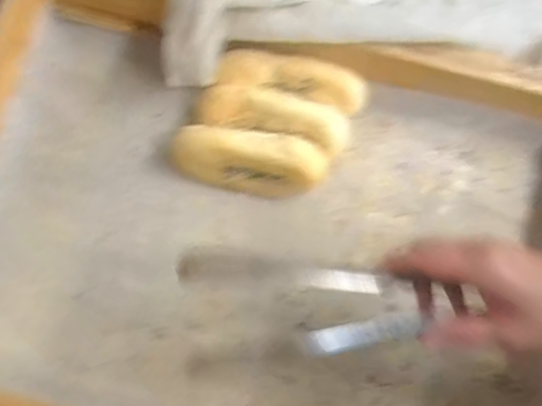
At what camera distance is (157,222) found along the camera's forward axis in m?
0.49

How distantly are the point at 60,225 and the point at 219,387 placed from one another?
223 mm

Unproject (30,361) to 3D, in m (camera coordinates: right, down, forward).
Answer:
(-0.225, 0.149, 0.460)

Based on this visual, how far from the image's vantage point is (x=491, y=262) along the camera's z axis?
1.041 ft

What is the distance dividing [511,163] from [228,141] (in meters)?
0.29

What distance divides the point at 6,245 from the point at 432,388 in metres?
0.43

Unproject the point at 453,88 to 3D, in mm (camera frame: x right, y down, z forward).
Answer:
(176, -110, 474)

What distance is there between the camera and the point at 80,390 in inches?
17.45

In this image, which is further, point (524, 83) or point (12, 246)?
point (12, 246)

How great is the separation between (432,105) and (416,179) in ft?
0.25

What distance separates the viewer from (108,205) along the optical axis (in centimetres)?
49.5

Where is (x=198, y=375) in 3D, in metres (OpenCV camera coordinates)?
(-0.067, 0.160, 0.456)

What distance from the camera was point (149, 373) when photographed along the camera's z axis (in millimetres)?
452

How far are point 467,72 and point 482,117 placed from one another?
62 mm

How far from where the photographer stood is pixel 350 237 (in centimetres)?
48.7

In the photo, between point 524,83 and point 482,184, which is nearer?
point 524,83

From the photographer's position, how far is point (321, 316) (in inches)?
18.31

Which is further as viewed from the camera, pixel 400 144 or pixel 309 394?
pixel 400 144

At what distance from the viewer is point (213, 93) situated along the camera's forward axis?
1.577 feet

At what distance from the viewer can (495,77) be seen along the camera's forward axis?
445mm

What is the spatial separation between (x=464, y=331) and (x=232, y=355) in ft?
0.73
